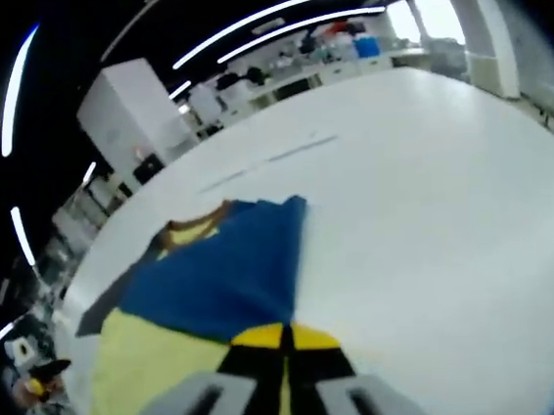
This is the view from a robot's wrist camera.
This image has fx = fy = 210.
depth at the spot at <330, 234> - 0.172m.
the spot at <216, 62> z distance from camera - 4.833m.
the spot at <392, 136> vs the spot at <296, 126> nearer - The spot at <392, 136>.
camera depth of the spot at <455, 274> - 0.091m.
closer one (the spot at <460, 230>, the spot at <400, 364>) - The spot at <400, 364>.
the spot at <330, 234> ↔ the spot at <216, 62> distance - 6.689m.
